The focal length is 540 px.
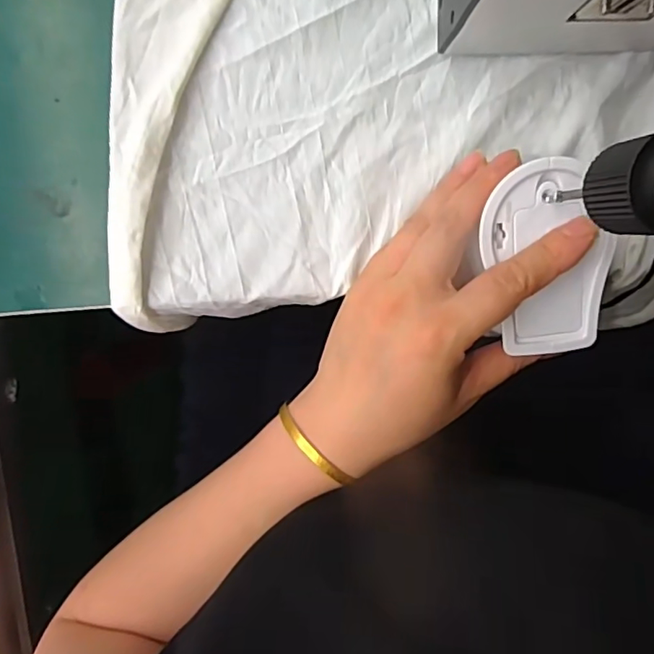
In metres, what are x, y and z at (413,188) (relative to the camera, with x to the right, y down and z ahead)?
(0.046, -0.075, 0.291)

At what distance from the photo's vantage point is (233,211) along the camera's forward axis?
0.290 m

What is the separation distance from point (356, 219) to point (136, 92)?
0.128 metres

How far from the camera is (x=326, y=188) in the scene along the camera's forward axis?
0.290 m

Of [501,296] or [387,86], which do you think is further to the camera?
[387,86]

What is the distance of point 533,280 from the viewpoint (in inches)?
9.26

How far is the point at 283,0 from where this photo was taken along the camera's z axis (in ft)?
0.903

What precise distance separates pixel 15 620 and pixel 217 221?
272mm

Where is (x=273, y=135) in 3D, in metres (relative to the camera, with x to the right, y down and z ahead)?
(-0.028, -0.101, 0.285)

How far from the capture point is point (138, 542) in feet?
1.085

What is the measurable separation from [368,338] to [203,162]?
12.8cm

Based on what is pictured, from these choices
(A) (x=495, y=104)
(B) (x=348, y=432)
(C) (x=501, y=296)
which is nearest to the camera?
(C) (x=501, y=296)

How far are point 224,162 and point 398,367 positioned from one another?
0.142 meters

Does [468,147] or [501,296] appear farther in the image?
[468,147]

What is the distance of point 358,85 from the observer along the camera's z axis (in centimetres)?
28.3

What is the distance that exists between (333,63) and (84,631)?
340mm

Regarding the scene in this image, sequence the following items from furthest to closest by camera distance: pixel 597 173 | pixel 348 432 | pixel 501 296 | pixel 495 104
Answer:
pixel 495 104 → pixel 348 432 → pixel 501 296 → pixel 597 173

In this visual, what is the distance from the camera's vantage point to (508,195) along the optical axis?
242 mm

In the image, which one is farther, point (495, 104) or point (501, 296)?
point (495, 104)

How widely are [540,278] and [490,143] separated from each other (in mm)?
93

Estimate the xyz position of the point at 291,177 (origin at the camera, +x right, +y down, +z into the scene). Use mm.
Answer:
(-19, -79, 288)

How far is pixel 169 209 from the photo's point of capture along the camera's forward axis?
0.950 ft

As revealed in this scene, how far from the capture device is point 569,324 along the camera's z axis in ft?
0.852
